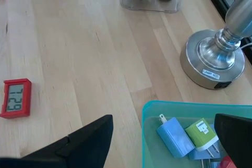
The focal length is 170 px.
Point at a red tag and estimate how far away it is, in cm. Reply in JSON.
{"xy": [16, 97], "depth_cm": 27.4}
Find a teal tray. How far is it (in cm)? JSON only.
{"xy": [156, 112], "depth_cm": 29.0}
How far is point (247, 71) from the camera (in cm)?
38.2
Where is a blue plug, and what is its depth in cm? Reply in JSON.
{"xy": [172, 137], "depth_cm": 25.4}
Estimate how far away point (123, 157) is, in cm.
27.5
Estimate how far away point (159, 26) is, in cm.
39.4
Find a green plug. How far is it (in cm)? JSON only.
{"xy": [203, 133], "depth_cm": 24.6}
